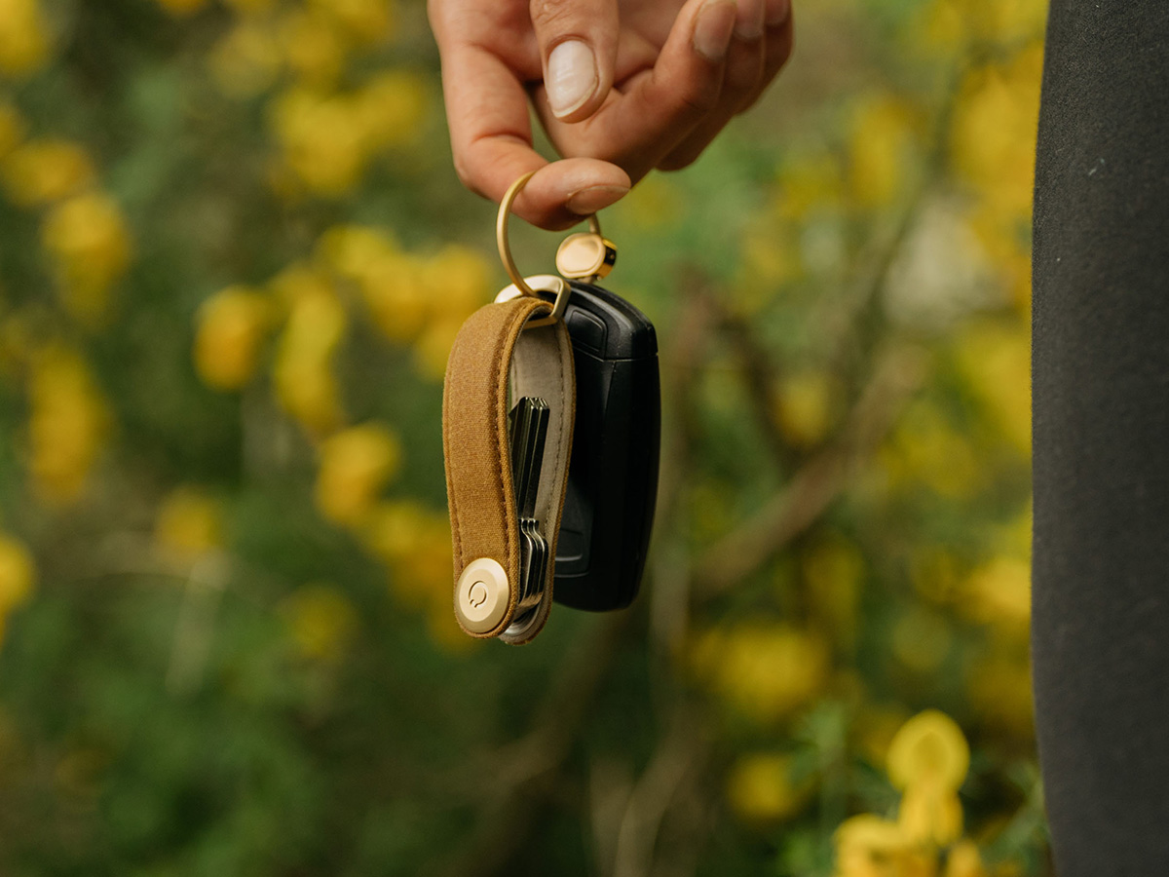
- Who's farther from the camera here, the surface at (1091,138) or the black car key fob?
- the black car key fob
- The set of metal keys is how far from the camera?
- 0.338 m
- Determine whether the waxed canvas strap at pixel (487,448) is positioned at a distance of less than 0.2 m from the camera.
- no
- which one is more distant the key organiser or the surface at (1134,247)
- the key organiser
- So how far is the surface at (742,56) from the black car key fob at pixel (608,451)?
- 0.108 m
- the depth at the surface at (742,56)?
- 0.361 m
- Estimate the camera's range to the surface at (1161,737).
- 0.238 m
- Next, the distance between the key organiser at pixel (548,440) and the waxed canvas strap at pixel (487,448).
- 0.029 m
